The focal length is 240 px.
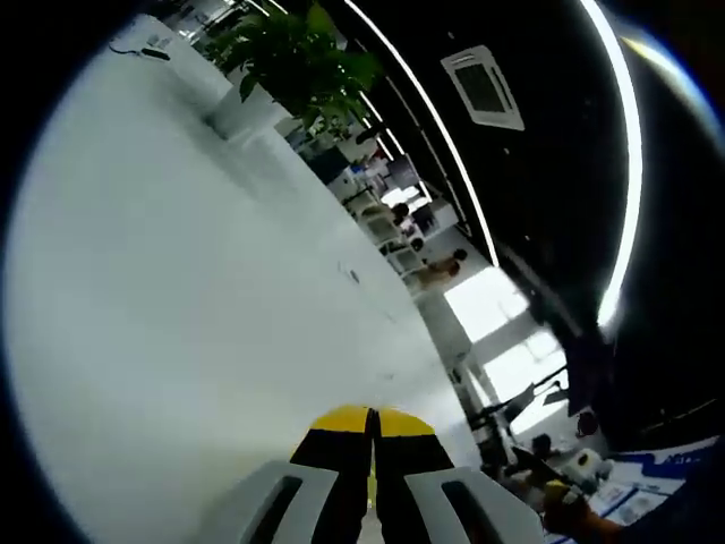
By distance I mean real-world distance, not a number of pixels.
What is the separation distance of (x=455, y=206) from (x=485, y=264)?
1732 mm

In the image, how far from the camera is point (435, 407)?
584mm

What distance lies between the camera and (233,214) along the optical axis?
0.874 ft

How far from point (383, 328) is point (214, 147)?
534mm

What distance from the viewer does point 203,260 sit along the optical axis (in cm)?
18.8

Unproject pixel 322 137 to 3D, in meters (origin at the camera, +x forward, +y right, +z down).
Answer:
(2.376, -0.637, -1.930)

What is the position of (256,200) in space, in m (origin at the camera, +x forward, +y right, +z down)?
(0.345, -0.200, -0.165)

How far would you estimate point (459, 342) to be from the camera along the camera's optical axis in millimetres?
1222

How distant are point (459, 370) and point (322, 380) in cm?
238.5

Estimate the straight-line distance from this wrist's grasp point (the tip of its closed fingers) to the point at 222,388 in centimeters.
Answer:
11.5

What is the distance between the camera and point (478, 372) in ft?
13.934

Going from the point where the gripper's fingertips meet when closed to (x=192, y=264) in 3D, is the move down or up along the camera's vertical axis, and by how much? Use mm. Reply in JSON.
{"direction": "up", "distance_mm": 81}

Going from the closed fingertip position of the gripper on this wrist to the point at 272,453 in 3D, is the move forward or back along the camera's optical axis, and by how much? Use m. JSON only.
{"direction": "forward", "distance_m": 0.022}

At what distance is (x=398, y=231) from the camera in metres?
2.767

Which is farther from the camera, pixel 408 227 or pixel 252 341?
pixel 408 227

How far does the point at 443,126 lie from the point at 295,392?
404.3cm

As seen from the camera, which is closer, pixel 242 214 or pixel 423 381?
pixel 242 214

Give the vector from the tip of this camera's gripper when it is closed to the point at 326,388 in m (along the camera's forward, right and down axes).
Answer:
(0.136, -0.053, 0.054)

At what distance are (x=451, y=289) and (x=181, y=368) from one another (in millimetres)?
6008

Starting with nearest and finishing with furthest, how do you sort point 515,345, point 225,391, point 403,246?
point 225,391 → point 403,246 → point 515,345

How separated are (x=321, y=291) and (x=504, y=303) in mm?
5400

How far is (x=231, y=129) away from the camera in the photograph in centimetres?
31.2

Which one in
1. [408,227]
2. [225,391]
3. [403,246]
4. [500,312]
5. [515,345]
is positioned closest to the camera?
[225,391]

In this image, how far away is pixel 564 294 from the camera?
307.2 centimetres

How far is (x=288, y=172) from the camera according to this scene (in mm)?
573

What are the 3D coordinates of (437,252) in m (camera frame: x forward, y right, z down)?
(6.514, 1.762, -1.280)

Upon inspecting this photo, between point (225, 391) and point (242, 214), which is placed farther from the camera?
point (242, 214)
